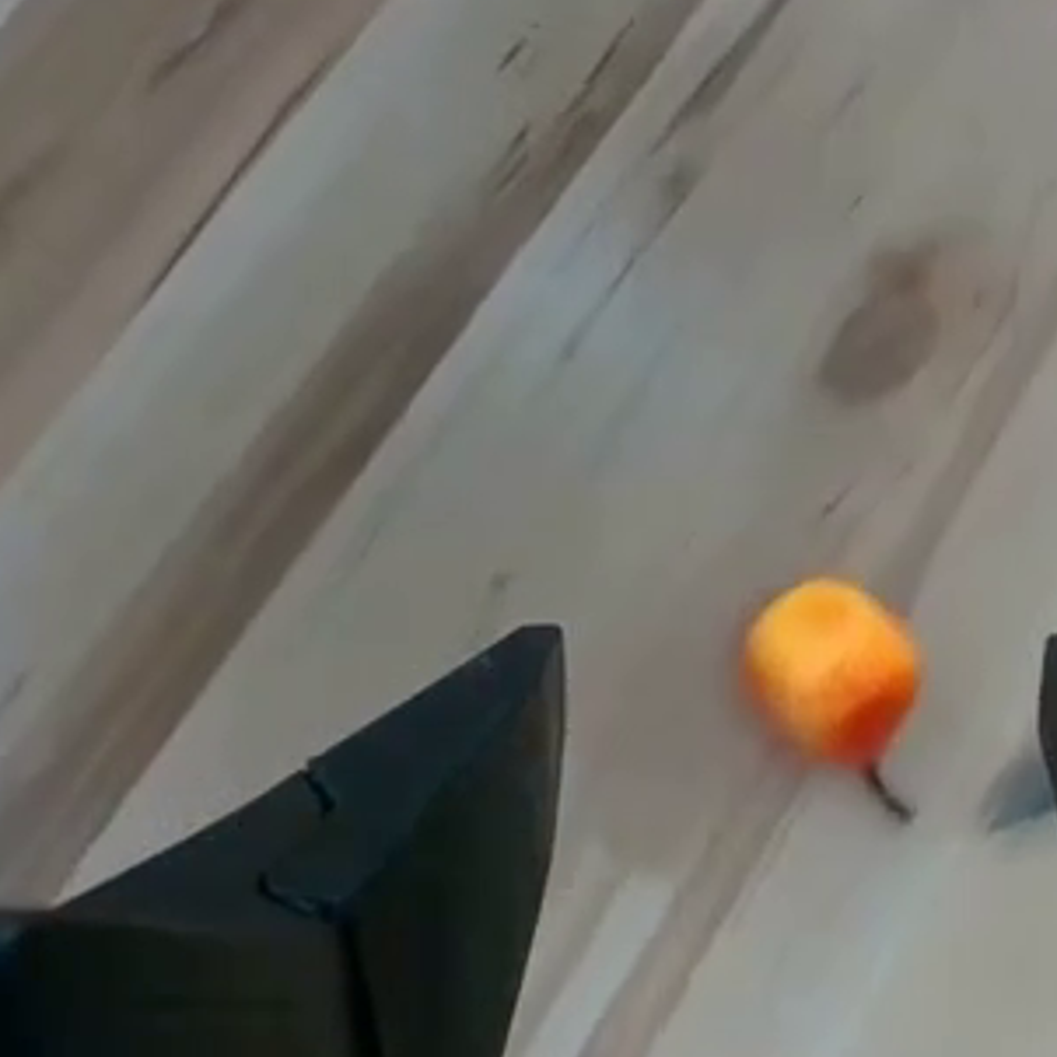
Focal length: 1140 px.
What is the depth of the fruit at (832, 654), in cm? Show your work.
Actual size ≈ 3.2 cm
Endpoints: (824, 769), (838, 580)
Apparent size = √((838 - 824)² + (769 - 580)²) = 190 px
Depth = focal length × actual size / apparent size = 1140 × 3.2 / 190 = 19.2 cm
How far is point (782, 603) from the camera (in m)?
0.201
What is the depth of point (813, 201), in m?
0.220
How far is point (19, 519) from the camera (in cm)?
18.0
